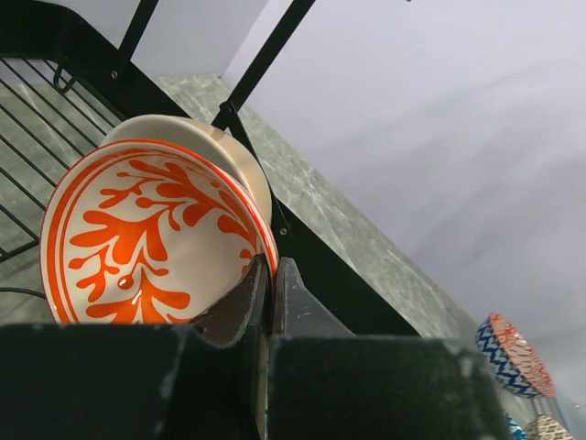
From the camera, how far is pixel (x=249, y=35)? Tell me briefly. Answer: Looks like 57.0 cm.
For pixel (x=363, y=300) and pixel (x=69, y=303), whose distance to the camera is larger? Tell me briefly. Answer: Pixel (x=363, y=300).
Looking at this photo, what's the depth of pixel (x=525, y=425)? Tell me briefly. Answer: About 46.8 cm from the camera.
What is the Euclidean distance between pixel (x=249, y=35) and pixel (x=500, y=186)? Tell me briefly. Answer: Close to 45.5 cm.
